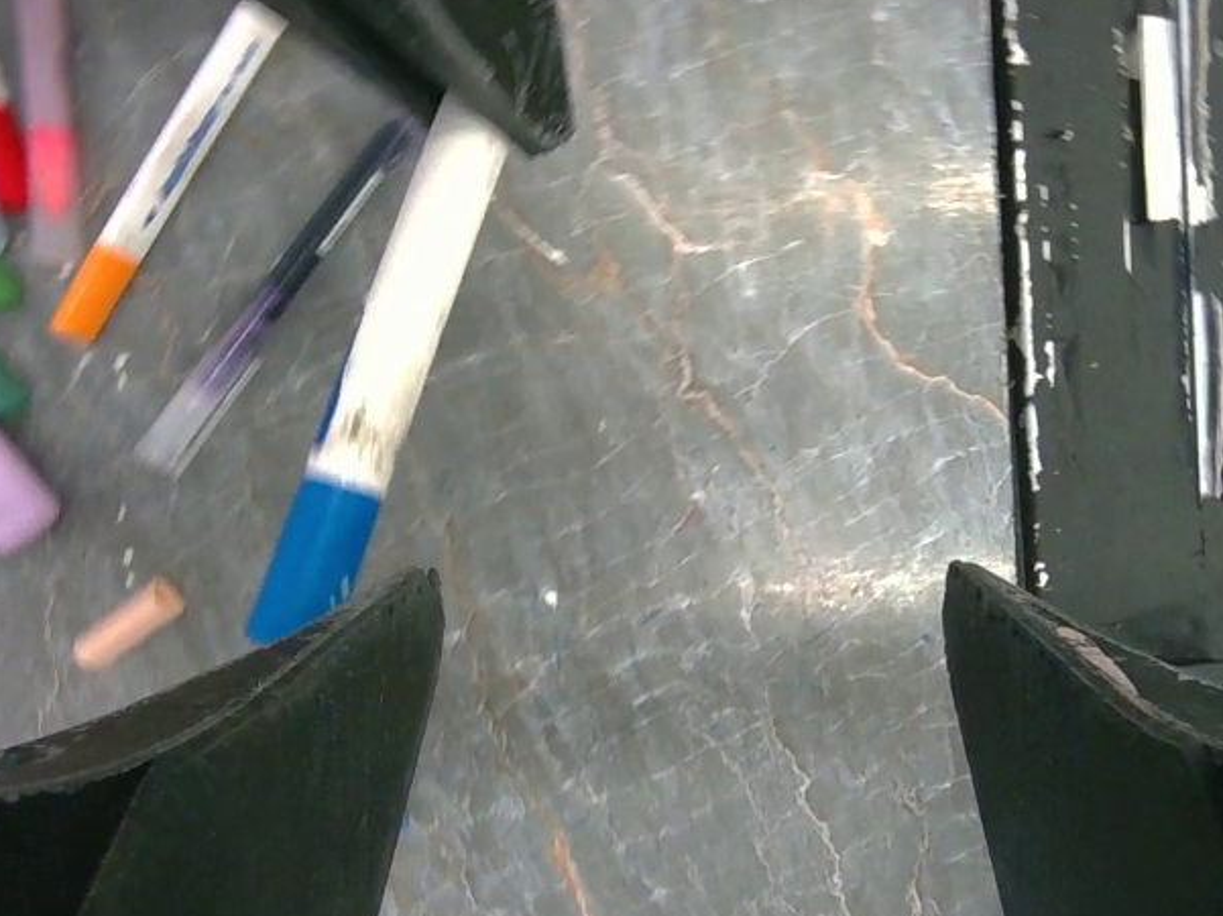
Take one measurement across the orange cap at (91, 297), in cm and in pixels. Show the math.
True span ≈ 3.1 cm
Endpoints: (67, 340), (119, 250)
Apparent span = √((119 - 67)² + (340 - 250)²) = 104 px
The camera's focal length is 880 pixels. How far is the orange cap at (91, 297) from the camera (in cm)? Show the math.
Depth = focal length × true span / apparent span = 880 × 3.1 / 104 = 26.2 cm
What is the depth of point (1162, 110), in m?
0.301
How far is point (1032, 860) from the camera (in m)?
0.109
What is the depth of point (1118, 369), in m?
0.305
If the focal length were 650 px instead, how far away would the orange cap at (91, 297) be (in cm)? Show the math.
Depth = focal length × true span / apparent span = 650 × 3.1 / 104 = 19.4 cm
